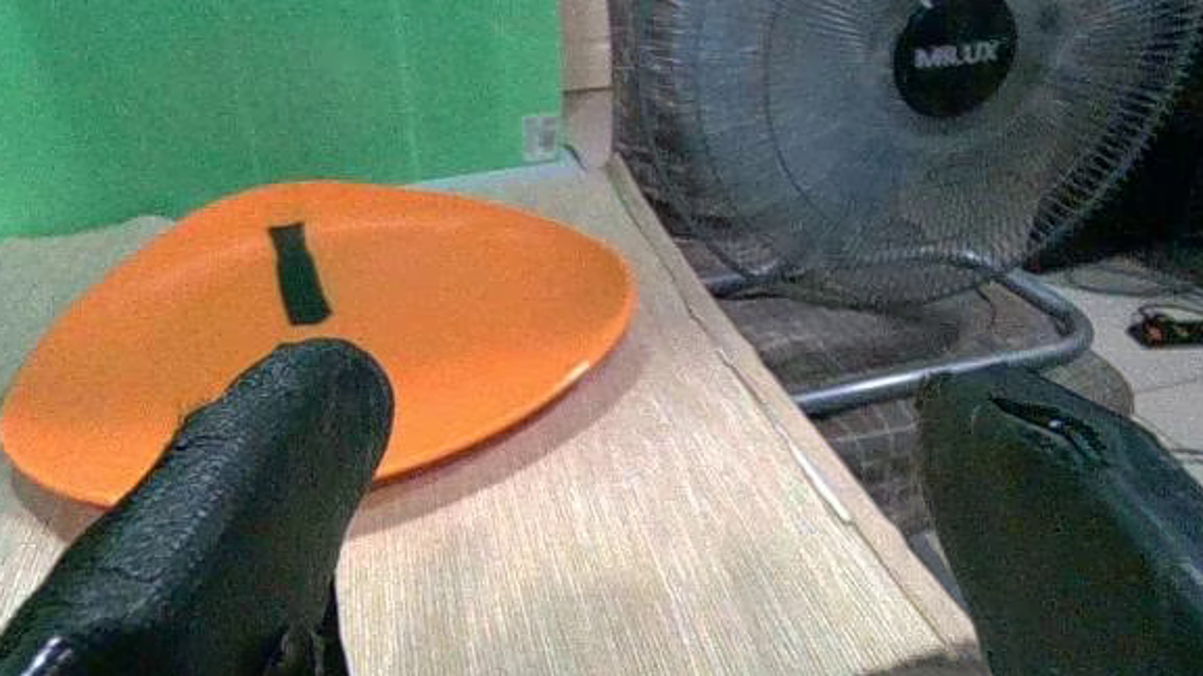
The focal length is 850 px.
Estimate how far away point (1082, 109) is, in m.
0.688
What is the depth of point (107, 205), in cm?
45.3
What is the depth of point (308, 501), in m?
0.078
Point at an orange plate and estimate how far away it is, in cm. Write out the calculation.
Position in the image: (124, 357)
Endpoints: (29, 360), (631, 301)
Size in the image = sqrt((631 - 29)^2 + (360 - 301)^2) = 605 px
True size: about 23.0 cm
Distance from the camera = focal length * true size / size in the image = 850 * 23.0 / 605 = 32.3 cm
